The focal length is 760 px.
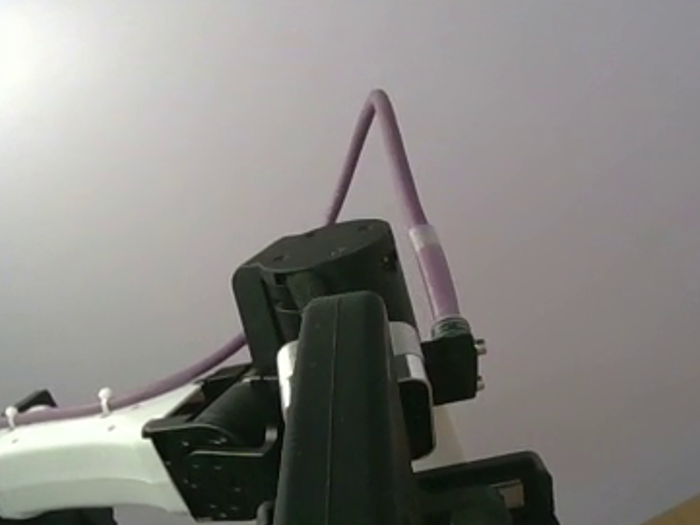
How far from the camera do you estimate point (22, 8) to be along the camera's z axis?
0.739m

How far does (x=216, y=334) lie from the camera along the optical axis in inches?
31.14

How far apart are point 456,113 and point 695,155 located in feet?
0.806

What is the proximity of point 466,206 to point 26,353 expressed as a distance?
0.483 m

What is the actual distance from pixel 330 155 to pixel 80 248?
270 mm

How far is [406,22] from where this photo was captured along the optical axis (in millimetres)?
751

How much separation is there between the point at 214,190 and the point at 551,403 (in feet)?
1.375

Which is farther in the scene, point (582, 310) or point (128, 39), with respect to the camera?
point (582, 310)

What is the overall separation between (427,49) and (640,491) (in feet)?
1.722

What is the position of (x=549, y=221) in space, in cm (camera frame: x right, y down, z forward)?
(20.3, -4.0, 78.2)

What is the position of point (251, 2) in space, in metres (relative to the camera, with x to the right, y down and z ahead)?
(-0.093, -0.243, 0.745)

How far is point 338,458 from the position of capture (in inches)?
3.28

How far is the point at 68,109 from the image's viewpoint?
2.475 ft

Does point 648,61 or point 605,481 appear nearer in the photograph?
point 648,61

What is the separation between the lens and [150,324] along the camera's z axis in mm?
788

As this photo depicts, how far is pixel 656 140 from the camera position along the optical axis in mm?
774

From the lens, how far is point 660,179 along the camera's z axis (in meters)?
0.779

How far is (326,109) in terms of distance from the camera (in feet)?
2.496

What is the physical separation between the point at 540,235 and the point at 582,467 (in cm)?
26.3

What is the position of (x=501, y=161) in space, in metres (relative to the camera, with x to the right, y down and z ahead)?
(0.151, -0.098, 0.772)
